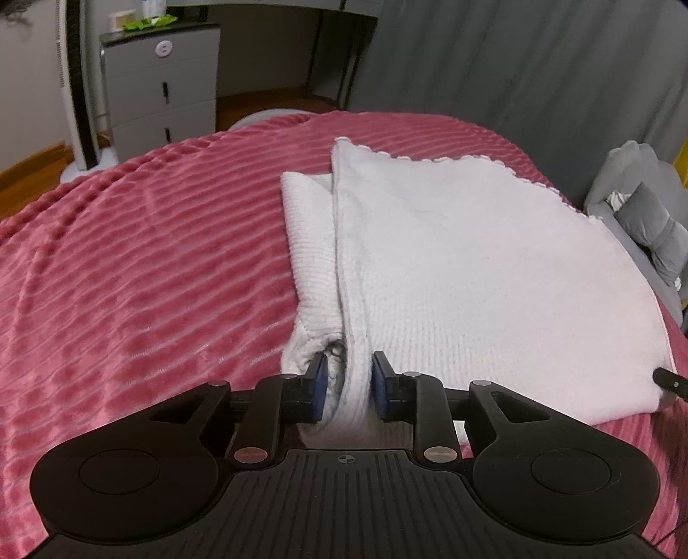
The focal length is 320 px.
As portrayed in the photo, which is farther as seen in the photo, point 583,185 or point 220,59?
point 220,59

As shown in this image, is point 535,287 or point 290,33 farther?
point 290,33

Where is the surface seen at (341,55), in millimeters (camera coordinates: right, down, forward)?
(3, -1180, 1355)

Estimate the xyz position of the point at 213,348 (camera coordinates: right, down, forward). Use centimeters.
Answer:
(-6.5, 3.3, 15.3)

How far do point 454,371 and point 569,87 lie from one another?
114.1 centimetres

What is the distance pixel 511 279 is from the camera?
7.68 inches

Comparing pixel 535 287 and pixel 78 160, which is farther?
pixel 78 160

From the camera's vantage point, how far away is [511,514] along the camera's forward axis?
0.129 ft

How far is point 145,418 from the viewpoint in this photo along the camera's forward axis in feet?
0.213

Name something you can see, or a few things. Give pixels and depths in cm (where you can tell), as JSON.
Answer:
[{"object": "pink ribbed bedspread", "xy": [128, 257], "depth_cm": 17.0}, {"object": "white knit sweater", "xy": [473, 257], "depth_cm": 20.1}, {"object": "grey drawer cabinet", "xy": [158, 86], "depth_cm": 77.0}, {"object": "white tower fan", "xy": [77, 86]}]

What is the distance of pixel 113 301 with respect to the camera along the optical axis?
0.151 meters

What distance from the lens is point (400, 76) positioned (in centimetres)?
115.3

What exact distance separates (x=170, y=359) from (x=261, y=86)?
168.5 cm

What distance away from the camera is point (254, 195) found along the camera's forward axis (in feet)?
0.740

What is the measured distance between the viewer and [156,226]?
0.621 feet

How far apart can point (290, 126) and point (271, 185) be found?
13.3 centimetres

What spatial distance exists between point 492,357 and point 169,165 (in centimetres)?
28.3

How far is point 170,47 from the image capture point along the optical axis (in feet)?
2.248
